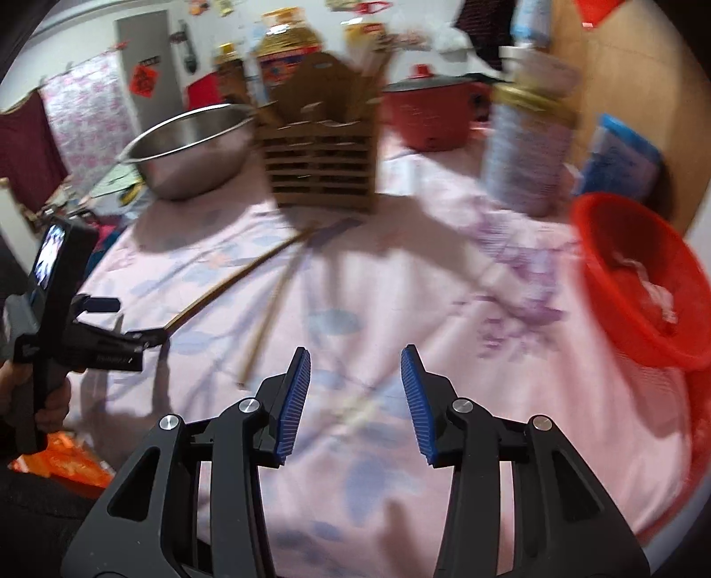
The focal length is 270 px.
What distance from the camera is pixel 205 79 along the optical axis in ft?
6.251

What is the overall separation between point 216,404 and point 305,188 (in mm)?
261

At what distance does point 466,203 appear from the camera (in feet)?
1.128

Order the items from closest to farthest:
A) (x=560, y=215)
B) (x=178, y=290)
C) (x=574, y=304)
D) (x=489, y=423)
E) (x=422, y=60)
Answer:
(x=489, y=423) → (x=574, y=304) → (x=178, y=290) → (x=560, y=215) → (x=422, y=60)

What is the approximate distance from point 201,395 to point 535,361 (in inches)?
11.19

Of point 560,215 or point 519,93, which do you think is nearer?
point 519,93

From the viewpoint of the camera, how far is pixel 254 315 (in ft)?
0.796

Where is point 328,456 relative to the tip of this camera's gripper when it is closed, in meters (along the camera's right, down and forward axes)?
(-0.020, 0.081, 0.031)

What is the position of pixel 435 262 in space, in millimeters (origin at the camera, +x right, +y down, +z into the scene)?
(82, -23, 275)

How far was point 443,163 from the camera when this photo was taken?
0.423 metres

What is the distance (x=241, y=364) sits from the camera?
0.209 metres

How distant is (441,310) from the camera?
0.778 feet

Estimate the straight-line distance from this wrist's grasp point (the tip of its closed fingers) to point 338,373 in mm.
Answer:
83

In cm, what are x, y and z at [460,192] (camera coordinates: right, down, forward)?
(15.1, -13.4, 36.3)

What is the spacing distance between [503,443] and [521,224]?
332mm

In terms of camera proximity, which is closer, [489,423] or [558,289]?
[489,423]

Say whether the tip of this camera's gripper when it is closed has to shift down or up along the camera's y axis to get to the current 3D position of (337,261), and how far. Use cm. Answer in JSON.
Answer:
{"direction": "up", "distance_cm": 6.1}

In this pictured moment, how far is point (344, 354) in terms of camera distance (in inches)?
8.45

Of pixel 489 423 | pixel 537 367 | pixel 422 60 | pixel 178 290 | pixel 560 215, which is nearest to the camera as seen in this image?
pixel 489 423

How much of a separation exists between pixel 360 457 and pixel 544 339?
18.6 cm

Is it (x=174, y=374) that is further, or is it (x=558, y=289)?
(x=558, y=289)

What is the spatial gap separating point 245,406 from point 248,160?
531mm

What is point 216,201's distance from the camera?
385 mm

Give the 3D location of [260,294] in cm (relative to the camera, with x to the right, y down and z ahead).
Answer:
(-9.4, 1.0, 25.9)

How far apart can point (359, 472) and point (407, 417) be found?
0.172 ft

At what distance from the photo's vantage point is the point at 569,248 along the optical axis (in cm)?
26.9

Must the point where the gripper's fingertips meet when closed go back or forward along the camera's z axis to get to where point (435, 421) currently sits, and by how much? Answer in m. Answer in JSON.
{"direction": "back", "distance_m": 0.057}
